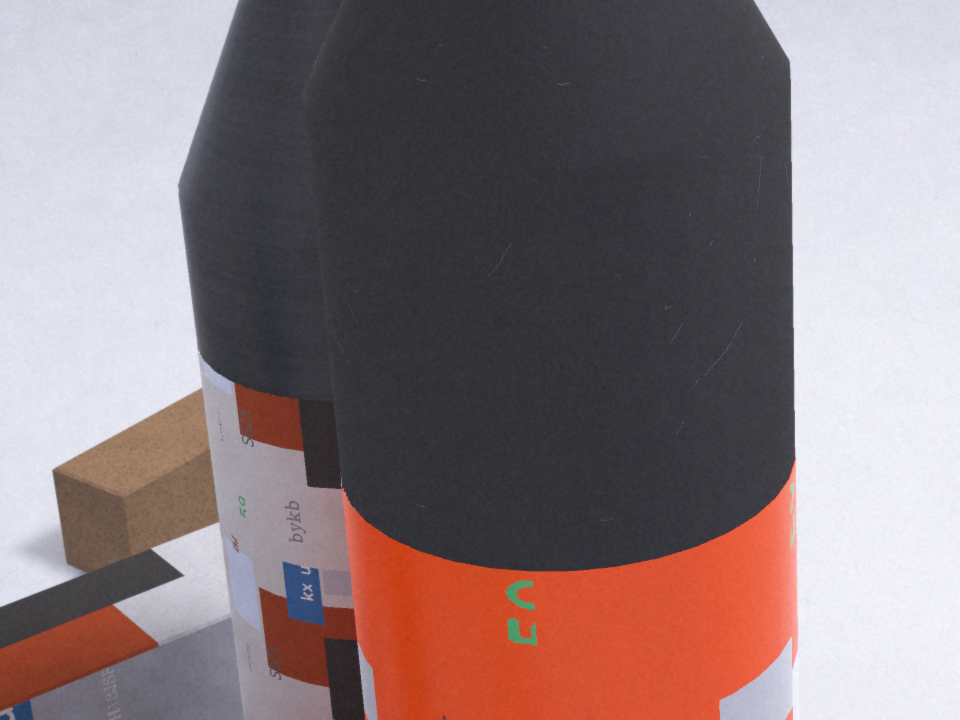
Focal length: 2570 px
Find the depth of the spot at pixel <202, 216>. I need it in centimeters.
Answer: 53.3
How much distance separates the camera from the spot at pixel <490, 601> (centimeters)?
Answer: 46.4
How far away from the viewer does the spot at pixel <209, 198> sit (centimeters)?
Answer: 53.2
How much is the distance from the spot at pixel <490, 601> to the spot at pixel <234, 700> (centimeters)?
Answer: 23.4
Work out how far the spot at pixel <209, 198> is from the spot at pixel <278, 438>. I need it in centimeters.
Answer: 5.3
